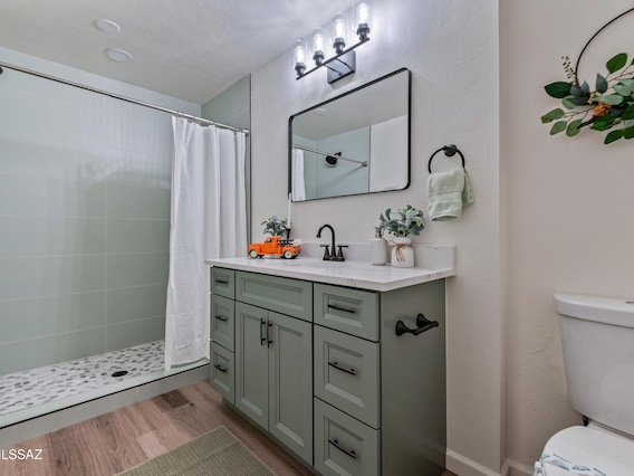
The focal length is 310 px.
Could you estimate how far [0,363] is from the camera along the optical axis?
206 cm

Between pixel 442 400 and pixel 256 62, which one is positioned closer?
pixel 442 400

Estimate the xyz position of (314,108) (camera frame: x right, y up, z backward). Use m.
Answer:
(-0.02, 0.84, -2.01)

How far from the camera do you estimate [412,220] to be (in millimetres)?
1447

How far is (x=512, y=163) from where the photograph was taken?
4.40ft

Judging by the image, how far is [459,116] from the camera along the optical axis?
4.59ft

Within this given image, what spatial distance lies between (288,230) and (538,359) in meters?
1.49

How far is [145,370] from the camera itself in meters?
2.18

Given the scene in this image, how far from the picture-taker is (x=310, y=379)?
4.18 feet

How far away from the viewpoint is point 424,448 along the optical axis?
1.28m

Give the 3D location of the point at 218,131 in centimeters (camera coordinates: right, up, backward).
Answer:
(-79, 85, -242)

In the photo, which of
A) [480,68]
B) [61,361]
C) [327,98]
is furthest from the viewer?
[61,361]

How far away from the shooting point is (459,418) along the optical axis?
4.61 feet

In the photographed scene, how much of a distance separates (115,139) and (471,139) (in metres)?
2.70

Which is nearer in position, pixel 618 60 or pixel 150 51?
pixel 618 60

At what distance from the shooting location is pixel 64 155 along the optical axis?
2312mm

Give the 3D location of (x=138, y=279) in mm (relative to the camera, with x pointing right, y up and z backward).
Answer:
(-1592, -372, -2683)

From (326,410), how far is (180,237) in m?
1.59

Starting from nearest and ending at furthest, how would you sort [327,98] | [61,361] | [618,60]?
[618,60] → [327,98] → [61,361]

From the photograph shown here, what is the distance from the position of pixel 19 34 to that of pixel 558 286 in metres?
3.31

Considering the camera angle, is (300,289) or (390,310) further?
(300,289)

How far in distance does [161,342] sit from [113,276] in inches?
29.1

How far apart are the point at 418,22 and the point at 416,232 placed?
1.03m
